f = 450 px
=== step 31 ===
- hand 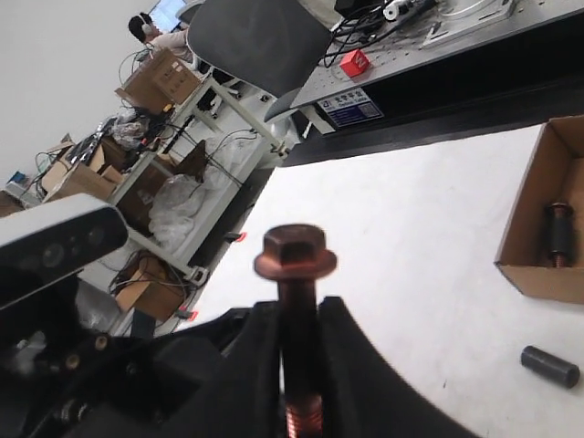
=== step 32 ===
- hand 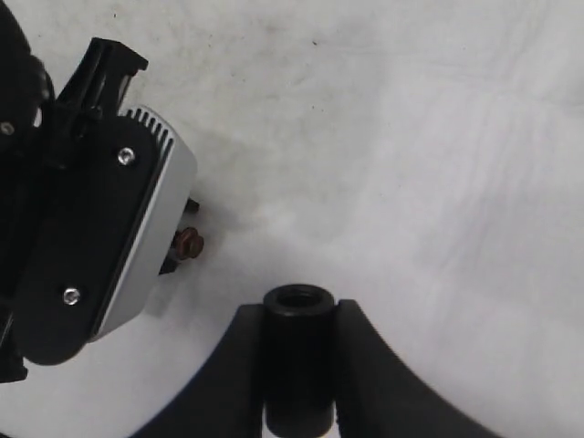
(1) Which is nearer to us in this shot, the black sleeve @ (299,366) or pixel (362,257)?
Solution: The black sleeve @ (299,366) is closest.
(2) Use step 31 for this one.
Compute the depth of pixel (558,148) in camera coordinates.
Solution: Roughly 0.406 m.
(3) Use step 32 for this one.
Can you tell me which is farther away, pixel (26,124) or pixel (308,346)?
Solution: I think pixel (26,124).
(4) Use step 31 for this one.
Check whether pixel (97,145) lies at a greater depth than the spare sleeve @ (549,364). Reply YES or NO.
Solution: YES
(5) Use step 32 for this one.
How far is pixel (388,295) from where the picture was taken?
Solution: Depth: 0.250 m.
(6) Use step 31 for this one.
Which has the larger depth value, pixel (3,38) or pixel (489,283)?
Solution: It would be pixel (3,38).
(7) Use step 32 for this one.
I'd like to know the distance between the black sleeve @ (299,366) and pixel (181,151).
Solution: Just about 0.082 m.
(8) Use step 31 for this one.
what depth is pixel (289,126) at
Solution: Around 1.478 m.
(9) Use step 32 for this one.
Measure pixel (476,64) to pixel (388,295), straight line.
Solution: My estimate is 0.136 m.
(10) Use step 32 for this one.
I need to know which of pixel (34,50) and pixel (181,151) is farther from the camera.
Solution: Pixel (34,50) is further away.
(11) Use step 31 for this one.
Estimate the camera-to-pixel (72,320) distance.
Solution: Close to 0.207 m.
